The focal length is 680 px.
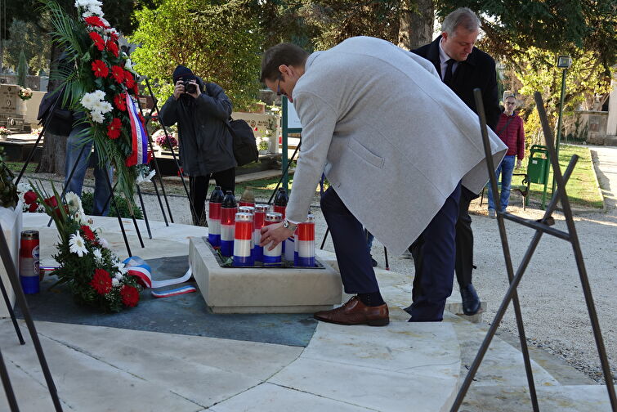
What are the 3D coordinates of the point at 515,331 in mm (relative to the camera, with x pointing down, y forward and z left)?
(932, 5055, -1536)

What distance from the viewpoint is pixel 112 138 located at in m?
4.54

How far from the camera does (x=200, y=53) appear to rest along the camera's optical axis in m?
16.8

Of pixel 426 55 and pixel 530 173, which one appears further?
pixel 530 173

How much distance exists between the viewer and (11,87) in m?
19.4

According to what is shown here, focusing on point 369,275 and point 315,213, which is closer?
point 369,275

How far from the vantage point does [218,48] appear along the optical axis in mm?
16875

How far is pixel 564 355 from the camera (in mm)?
4570

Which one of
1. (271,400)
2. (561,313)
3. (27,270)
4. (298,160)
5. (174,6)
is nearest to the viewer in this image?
(271,400)

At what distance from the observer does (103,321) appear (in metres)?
3.20

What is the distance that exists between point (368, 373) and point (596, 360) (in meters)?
2.50

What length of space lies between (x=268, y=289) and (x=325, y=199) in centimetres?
54

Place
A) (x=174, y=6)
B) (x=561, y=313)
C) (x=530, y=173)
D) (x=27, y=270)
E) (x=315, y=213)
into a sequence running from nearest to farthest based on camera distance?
(x=27, y=270) → (x=561, y=313) → (x=315, y=213) → (x=530, y=173) → (x=174, y=6)

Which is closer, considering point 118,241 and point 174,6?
point 118,241

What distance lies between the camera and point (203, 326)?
3180 millimetres

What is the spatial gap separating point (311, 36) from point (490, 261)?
8.96 metres

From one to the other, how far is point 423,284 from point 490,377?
1.95 ft

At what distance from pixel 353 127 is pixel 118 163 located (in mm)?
2217

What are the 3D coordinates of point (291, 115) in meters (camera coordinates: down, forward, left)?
(-1.16, 8.74, 0.22)

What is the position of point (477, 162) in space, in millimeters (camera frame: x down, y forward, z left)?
(-204, 3172, -789)

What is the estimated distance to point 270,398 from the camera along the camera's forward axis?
2422mm

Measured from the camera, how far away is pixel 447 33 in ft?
13.8

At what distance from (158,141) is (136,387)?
11921 millimetres
